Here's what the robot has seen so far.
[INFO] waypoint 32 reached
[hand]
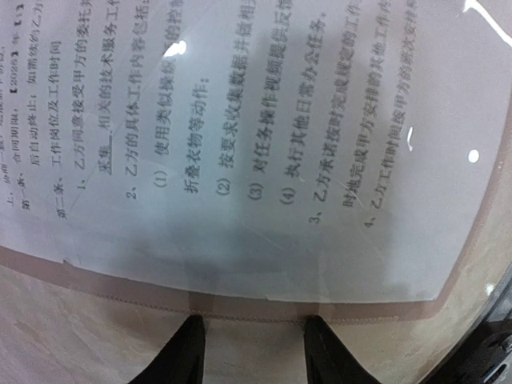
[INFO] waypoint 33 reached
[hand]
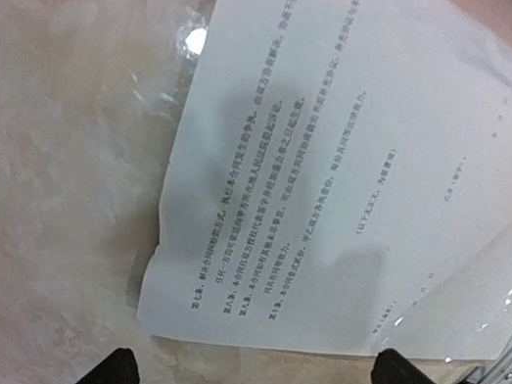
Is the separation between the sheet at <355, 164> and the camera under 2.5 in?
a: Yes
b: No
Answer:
b
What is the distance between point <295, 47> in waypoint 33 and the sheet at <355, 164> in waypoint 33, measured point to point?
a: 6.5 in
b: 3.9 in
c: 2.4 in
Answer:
c
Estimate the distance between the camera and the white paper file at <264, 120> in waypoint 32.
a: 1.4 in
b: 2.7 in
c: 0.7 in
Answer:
b
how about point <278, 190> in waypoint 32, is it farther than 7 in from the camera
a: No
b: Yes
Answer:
a
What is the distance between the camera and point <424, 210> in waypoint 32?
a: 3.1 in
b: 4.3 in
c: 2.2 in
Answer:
a
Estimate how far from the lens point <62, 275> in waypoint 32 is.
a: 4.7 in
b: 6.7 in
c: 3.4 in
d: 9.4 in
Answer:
c
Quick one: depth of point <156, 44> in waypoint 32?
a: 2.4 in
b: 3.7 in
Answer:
a
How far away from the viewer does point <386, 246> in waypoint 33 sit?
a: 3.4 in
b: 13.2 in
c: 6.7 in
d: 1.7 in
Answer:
c
